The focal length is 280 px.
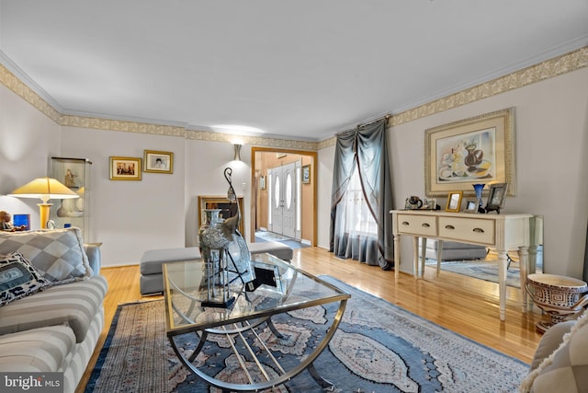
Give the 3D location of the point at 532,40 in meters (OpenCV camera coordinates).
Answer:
(1.95, -1.27, 2.32)

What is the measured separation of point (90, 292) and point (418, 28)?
2957 mm

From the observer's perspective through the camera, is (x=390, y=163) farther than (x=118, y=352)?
Yes

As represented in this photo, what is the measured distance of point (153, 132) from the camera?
4.65 m

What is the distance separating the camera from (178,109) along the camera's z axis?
162 inches

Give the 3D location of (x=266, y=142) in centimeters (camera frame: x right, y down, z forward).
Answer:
(-53, -107, 559)

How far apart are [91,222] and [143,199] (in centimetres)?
77

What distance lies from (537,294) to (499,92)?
1.95m

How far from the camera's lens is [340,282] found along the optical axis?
11.6 ft

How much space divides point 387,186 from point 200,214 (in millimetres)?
3176

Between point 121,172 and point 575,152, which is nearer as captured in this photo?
point 575,152

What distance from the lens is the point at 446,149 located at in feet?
11.1

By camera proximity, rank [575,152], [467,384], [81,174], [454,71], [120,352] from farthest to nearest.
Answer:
[81,174] > [454,71] > [575,152] > [120,352] > [467,384]

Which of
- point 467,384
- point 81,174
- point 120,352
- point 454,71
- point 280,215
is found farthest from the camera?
point 280,215

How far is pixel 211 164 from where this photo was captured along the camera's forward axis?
516 centimetres

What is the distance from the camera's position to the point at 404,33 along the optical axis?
222 cm

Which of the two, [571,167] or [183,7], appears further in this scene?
[571,167]

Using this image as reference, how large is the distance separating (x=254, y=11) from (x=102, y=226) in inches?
154

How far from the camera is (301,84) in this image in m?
3.21

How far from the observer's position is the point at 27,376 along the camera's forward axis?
106cm

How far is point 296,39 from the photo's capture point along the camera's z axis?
90.7 inches

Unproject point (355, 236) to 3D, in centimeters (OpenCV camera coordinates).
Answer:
(104, 67, 485)

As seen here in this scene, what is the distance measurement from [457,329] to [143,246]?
4.36 m
